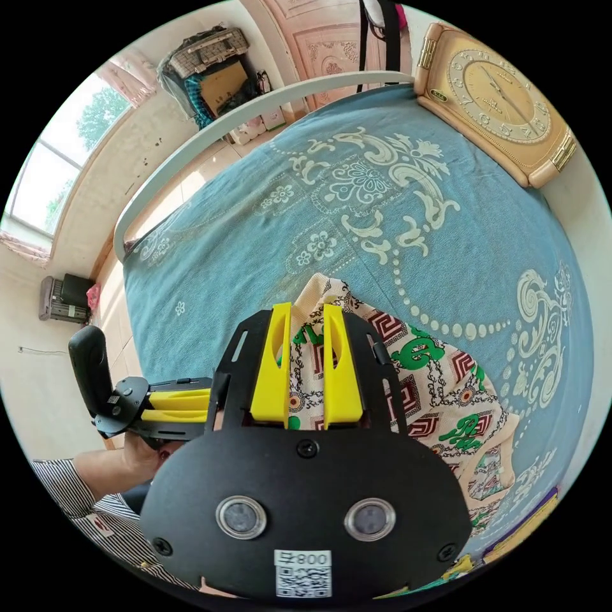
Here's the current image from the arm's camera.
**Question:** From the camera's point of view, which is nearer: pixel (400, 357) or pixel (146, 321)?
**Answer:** Pixel (400, 357) is nearer the lens.

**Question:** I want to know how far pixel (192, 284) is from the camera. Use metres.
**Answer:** Estimated at 0.286 meters.

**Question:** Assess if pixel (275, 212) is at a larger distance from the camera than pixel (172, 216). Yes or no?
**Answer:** No

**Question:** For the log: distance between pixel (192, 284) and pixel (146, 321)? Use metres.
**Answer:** About 0.170 meters, straight-line.

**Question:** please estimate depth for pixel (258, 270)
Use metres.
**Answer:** Roughly 0.261 meters.

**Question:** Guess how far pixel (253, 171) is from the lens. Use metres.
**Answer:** Close to 0.291 meters.

